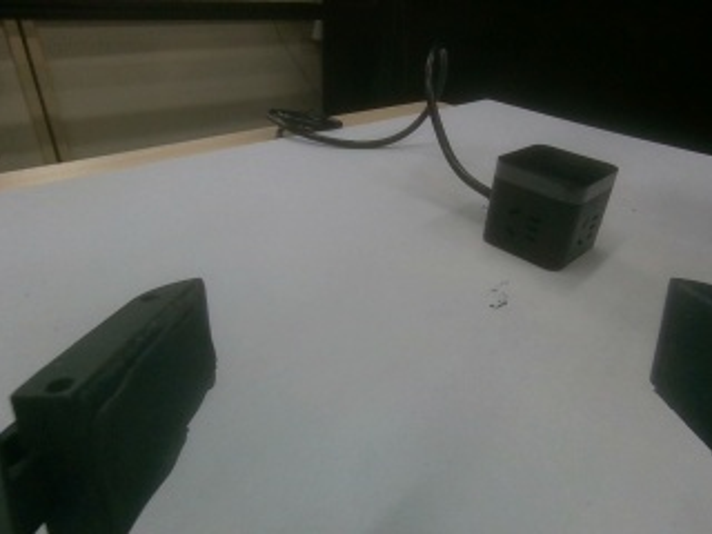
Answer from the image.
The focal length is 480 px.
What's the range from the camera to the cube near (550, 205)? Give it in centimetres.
The camera is 27.6 cm from the cube near (550, 205).
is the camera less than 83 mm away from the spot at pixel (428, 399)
No
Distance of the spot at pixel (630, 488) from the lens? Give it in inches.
Maybe 6.7 in.
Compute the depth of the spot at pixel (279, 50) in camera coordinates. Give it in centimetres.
It's about 152.8 cm away.
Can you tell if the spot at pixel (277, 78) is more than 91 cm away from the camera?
Yes
